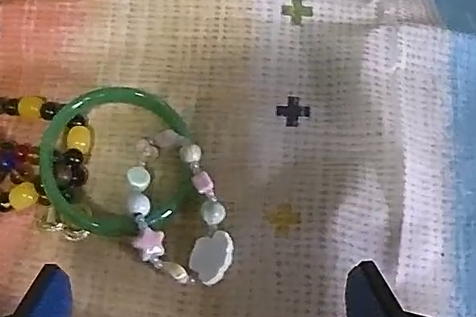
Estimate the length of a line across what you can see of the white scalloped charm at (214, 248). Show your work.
True size: about 2.4 cm
Edge pixels: (199, 281), (224, 230)
Size in pixels = sqrt((224 - 199)^2 + (281 - 230)^2) = 57 px
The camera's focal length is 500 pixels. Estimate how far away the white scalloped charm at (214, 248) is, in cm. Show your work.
Distance from the camera = focal length * true size / size in pixels = 500 * 2.4 / 57 = 21.1 cm
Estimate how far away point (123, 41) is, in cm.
26.2
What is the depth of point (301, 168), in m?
0.222
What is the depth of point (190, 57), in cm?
25.5
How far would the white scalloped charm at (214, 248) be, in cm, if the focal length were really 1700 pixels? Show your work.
Distance from the camera = focal length * true size / size in pixels = 1700 * 2.4 / 57 = 71.6 cm
